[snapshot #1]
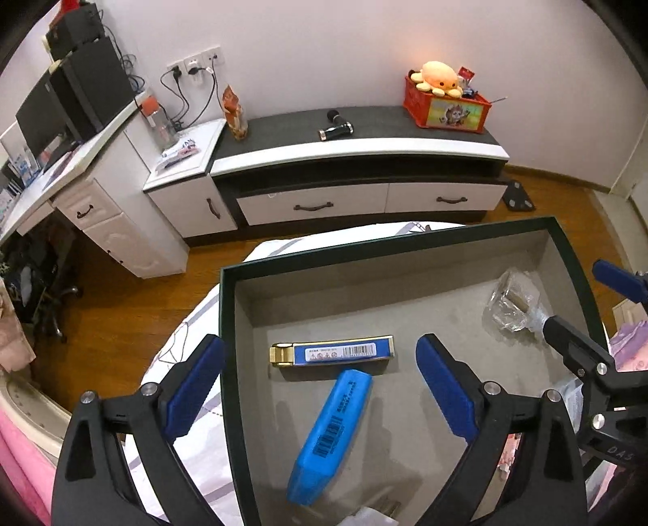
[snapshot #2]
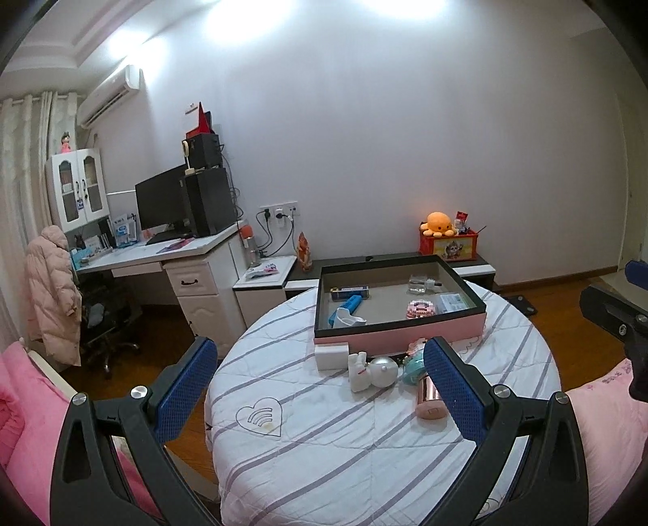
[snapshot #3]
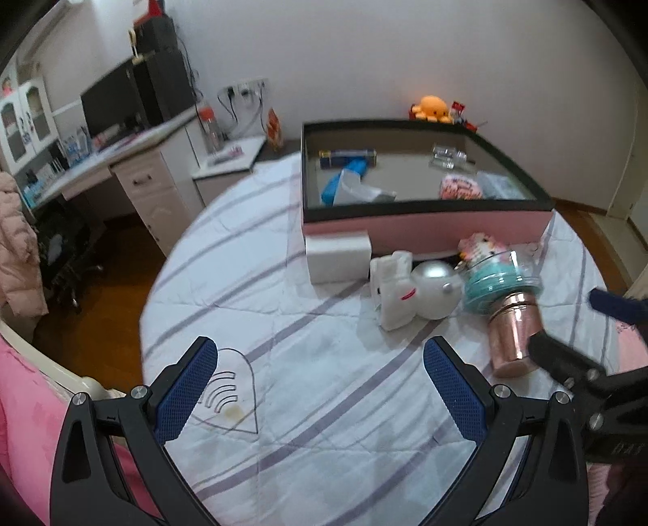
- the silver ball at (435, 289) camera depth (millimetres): 148
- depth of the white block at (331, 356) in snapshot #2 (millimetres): 336
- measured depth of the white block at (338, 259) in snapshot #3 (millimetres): 185
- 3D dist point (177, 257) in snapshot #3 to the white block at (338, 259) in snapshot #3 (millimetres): 176
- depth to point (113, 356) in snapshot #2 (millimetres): 1414
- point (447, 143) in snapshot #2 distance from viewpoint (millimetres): 1211
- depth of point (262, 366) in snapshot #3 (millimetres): 158
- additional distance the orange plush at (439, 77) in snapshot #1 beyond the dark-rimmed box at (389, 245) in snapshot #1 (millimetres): 463
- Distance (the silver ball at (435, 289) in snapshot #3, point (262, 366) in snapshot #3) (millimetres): 126
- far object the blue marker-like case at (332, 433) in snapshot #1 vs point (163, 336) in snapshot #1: point (163, 336) in snapshot #1
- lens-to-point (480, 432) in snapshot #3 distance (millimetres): 53
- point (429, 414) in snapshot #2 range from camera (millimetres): 232
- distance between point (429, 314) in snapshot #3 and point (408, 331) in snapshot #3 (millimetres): 20
